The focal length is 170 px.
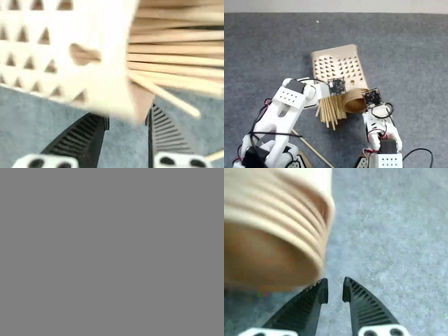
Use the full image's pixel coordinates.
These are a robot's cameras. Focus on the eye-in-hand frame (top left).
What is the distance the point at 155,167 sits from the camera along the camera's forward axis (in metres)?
0.071

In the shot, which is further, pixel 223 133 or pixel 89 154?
pixel 223 133

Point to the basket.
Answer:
[50,47]

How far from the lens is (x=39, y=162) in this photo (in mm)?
75

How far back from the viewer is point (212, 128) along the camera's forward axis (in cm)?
16.8

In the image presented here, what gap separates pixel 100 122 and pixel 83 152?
0.108 feet

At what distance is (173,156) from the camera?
7.6 cm

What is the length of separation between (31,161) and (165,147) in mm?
59

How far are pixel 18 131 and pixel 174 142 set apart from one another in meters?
0.223

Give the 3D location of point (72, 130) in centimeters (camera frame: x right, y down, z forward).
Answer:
(-2.2, 2.6, 10.0)

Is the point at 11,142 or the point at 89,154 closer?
the point at 89,154

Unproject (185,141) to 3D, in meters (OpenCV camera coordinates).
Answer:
(0.036, 0.028, 0.086)

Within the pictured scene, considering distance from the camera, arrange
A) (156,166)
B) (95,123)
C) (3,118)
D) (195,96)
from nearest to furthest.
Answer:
(156,166), (95,123), (195,96), (3,118)

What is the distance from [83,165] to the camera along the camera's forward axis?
0.266 feet

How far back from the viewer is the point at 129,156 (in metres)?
0.202

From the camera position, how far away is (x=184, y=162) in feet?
0.240

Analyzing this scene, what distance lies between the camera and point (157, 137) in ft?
0.295
